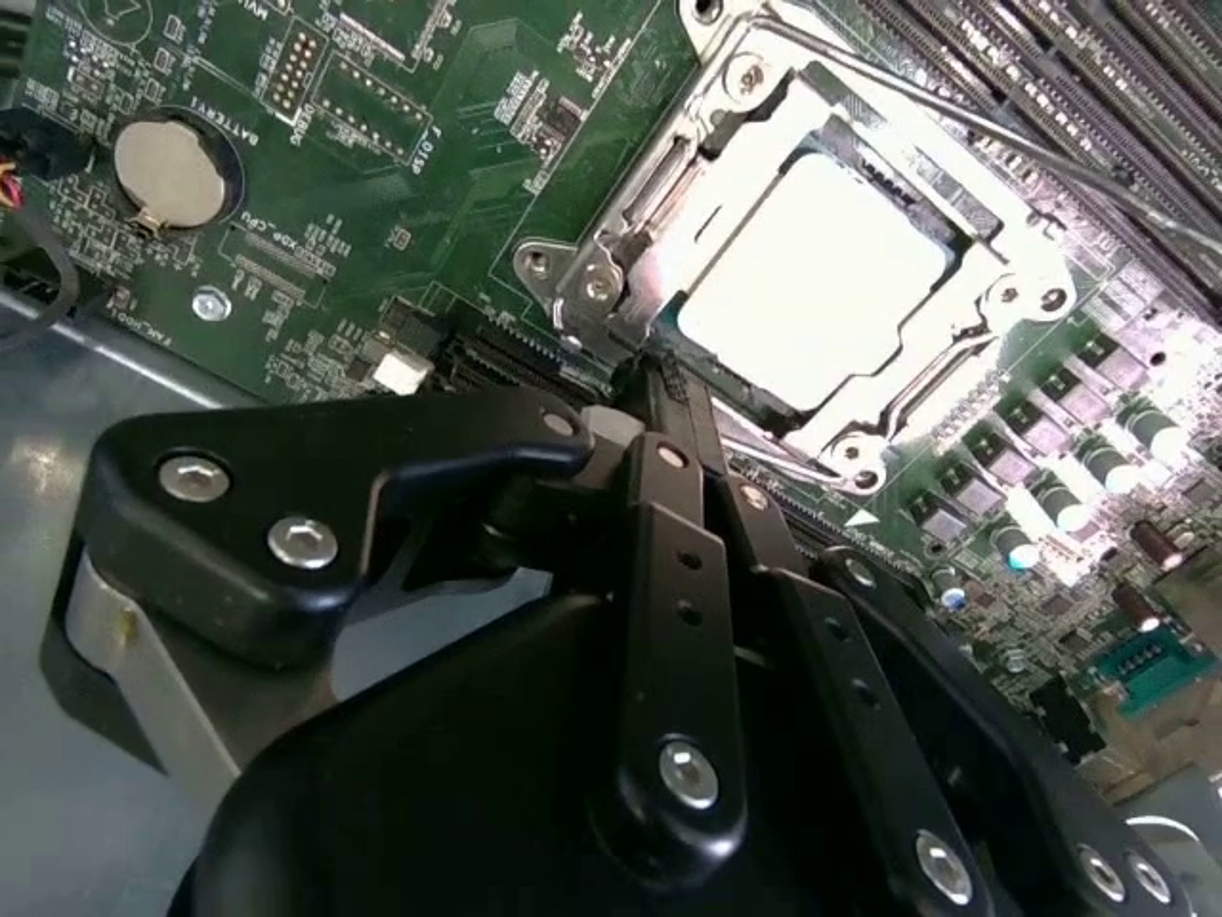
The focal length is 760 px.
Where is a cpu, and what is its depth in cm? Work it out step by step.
Pixel: (823, 268)
Endpoints: (749, 379), (886, 200)
Span in pixels = √((886 − 749)² + (379 − 200)²) = 225 px
True span ≈ 4.4 cm
Distance = focal length × true span / span in pixels = 760 × 4.4 / 225 = 14.9 cm
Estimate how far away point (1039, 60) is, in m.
0.135
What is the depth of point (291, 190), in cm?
15.0
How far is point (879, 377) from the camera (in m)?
0.166
